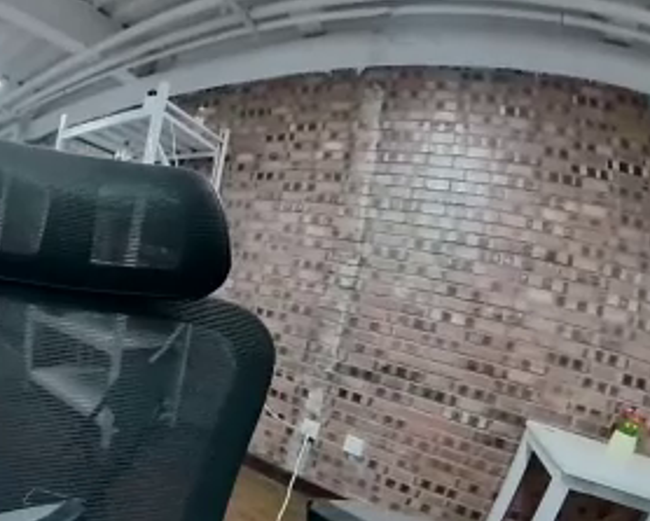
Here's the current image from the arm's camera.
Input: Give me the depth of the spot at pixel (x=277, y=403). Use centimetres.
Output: 181 cm.
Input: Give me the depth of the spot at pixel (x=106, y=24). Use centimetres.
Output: 221 cm.
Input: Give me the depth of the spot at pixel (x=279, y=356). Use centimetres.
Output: 185 cm.
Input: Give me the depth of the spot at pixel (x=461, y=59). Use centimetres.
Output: 185 cm.
